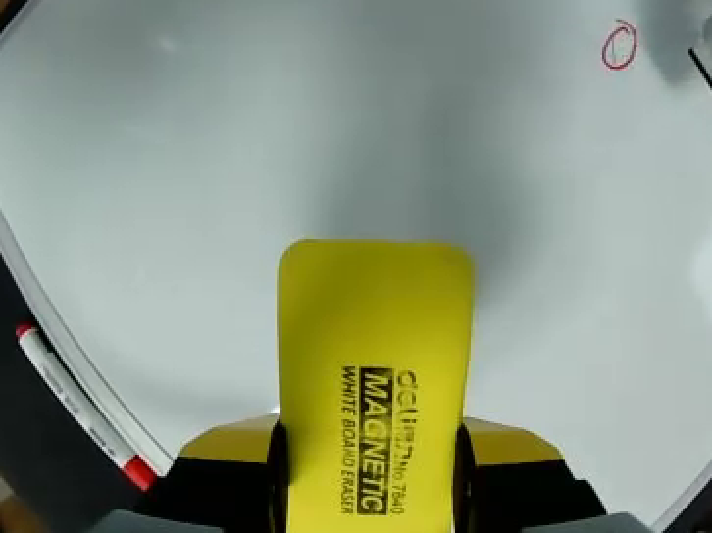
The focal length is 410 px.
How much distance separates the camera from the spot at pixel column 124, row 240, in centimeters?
18.8 cm
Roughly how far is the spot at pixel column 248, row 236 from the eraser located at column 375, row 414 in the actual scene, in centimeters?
11.7 cm
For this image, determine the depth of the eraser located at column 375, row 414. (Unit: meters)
0.093 m
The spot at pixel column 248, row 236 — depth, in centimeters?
18.6 cm
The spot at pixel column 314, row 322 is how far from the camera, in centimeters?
9.4 cm
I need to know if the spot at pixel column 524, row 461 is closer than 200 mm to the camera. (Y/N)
Y
